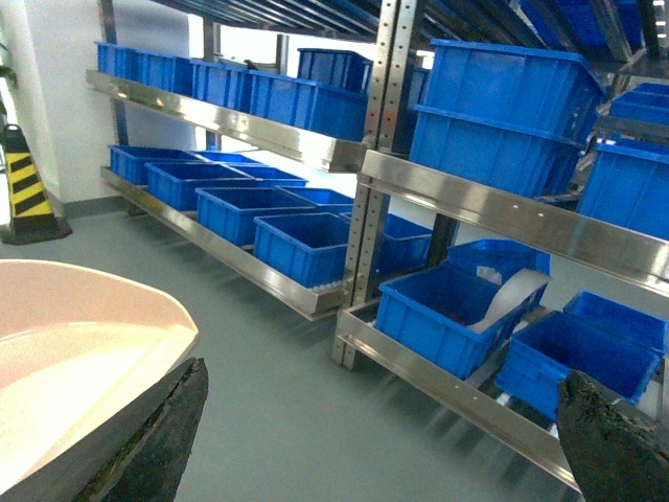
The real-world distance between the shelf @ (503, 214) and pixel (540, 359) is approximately 41.2cm.
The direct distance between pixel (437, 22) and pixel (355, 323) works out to 107.1cm.
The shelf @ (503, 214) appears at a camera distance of 98.1cm.
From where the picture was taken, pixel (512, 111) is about 96.4cm away.
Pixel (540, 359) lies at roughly 109.9cm from the camera.
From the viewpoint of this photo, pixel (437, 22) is 143.4cm away.
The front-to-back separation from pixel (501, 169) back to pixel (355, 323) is 42.1cm.
